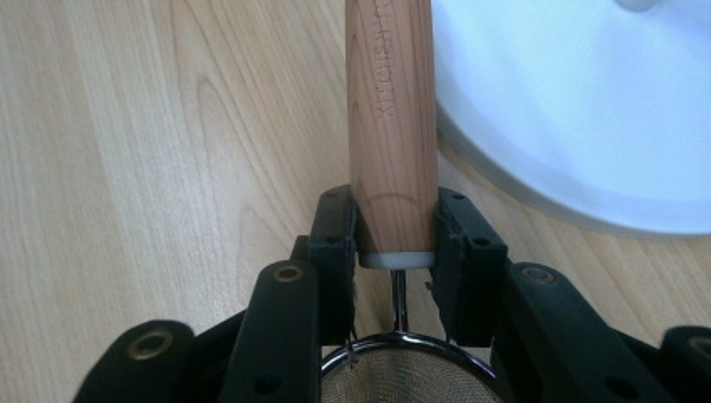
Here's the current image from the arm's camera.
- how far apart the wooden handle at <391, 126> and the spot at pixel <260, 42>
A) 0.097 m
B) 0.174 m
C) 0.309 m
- A)
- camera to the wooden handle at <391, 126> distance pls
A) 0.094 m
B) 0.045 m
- A)
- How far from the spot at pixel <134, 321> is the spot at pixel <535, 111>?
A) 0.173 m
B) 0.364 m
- A)
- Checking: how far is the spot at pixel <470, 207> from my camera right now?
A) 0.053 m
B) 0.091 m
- B)
